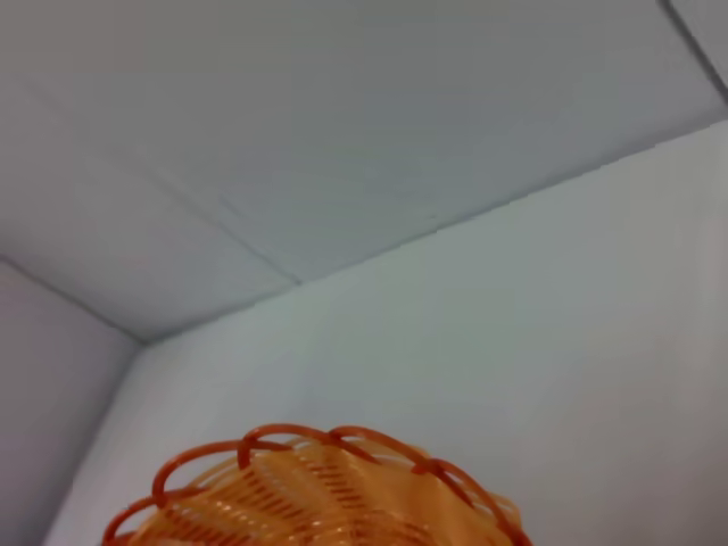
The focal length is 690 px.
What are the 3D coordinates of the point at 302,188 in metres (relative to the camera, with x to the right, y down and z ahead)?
(-0.053, -0.066, 0.526)

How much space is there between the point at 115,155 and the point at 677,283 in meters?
0.434

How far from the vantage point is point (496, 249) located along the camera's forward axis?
0.457 metres

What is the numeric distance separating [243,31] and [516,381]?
0.259m

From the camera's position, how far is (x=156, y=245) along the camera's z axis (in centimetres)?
67.2

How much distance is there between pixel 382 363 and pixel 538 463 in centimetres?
16.8

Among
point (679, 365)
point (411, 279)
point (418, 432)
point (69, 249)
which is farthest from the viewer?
point (69, 249)

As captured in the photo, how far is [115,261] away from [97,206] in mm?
99

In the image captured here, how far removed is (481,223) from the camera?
0.487 metres

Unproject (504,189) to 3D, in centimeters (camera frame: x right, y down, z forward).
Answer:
(8.9, -5.7, 46.4)

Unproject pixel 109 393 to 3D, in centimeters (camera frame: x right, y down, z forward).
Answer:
(-34.0, 15.4, 90.1)

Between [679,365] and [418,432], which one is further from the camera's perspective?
[418,432]

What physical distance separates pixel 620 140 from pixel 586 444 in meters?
0.183

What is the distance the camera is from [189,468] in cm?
61.4

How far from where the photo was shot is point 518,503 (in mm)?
330

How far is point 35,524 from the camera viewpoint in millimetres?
818

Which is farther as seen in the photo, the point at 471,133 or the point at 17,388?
the point at 17,388

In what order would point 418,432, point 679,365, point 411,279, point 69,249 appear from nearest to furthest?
point 679,365, point 418,432, point 411,279, point 69,249

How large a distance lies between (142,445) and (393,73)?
512 millimetres

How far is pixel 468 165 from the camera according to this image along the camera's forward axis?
45.4 centimetres

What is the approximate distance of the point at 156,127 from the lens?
51.6 centimetres

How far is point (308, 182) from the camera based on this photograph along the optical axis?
51.6cm

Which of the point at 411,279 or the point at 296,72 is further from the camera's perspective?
the point at 411,279
